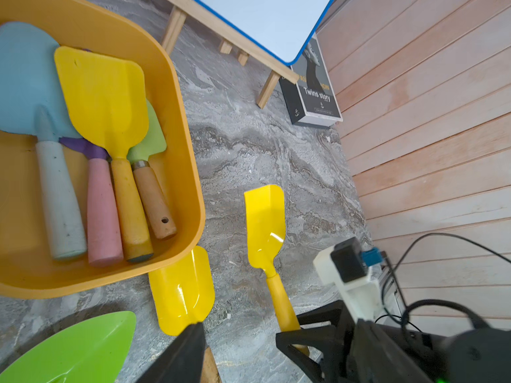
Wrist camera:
If someone blew on the blue shovel from the side facing away from the middle of the photo, which way would it drift in the image, left or right?
Right
If the arm slides the blue shovel to the right in the image, does that move it toward or away from the wooden handle at (136, 238)?
Toward
If the white handle at (65, 228) were pushed sideways toward the image's nearest edge, would it go right or left?
Left
To tow the pink handle at (103, 223) closer to the centre of the photo, which side of it should the rope be tied to, left or right?
Right
